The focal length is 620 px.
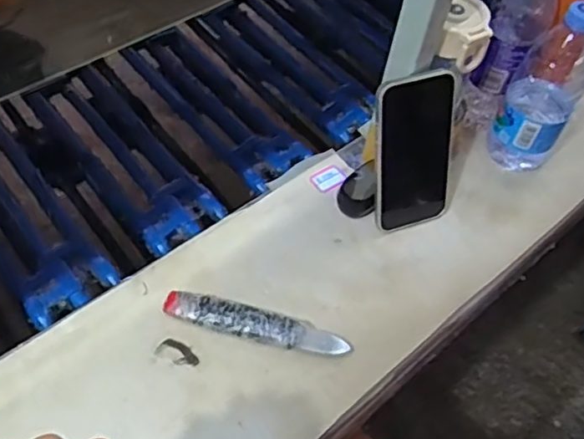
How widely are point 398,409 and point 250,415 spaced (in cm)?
77.3

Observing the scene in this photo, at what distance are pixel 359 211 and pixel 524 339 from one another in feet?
2.933

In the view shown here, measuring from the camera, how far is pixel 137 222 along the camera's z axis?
0.709m

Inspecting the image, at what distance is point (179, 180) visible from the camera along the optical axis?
730mm

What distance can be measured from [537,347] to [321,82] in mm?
841

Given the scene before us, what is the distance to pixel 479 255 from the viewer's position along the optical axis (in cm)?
62.5

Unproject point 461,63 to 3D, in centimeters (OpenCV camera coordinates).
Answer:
(15.9, -14.6, 57.2)

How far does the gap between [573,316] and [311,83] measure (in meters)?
0.893

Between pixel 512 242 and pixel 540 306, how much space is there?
0.867 meters

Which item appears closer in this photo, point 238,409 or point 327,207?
point 238,409

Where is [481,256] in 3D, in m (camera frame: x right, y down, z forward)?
(0.191, 0.037, 0.624)

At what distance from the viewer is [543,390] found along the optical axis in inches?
51.93

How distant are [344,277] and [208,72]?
38.5cm

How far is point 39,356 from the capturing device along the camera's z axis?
538mm

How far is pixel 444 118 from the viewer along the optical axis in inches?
23.06

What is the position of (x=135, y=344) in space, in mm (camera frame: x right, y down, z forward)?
(-138, 109, 552)

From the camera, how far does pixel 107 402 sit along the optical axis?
52.4cm

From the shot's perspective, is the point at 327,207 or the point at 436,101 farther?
the point at 327,207

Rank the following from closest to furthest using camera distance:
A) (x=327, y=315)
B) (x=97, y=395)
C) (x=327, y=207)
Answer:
(x=97, y=395) < (x=327, y=315) < (x=327, y=207)

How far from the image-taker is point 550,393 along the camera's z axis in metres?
1.316

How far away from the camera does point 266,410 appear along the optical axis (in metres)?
0.524

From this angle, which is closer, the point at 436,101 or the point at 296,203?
the point at 436,101

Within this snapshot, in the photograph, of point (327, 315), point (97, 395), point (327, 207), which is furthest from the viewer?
point (327, 207)
